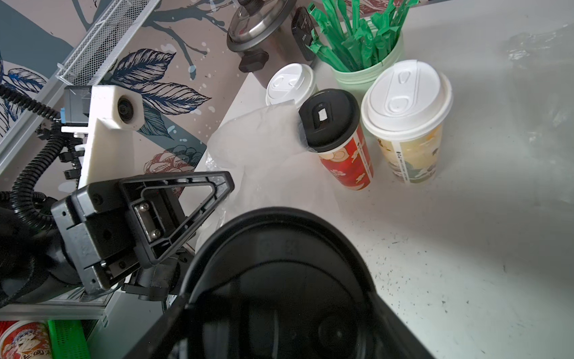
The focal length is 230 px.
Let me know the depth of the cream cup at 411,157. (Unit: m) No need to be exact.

0.29 m.

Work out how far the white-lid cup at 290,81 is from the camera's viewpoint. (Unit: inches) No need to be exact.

14 in.

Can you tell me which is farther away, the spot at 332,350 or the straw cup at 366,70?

The straw cup at 366,70.

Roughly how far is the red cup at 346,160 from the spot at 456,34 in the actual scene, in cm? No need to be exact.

37 cm.

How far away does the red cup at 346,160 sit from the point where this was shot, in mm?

324 mm.

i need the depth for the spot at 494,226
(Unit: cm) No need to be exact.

31 cm.

